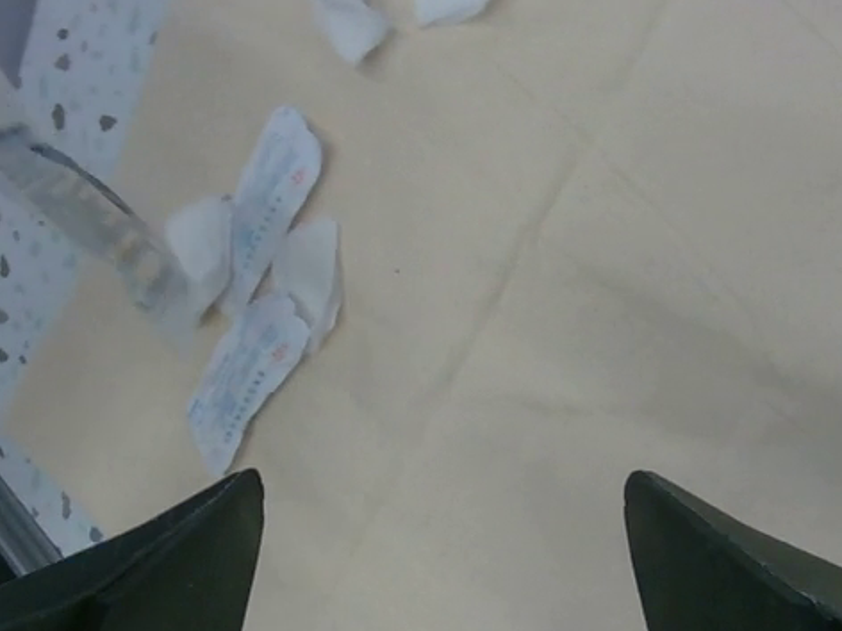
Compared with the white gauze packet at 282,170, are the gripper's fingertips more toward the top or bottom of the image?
bottom

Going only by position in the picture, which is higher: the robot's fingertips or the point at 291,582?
the robot's fingertips

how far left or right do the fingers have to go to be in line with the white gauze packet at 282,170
left by 0.087 meters

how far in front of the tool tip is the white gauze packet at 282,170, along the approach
0.247 meters

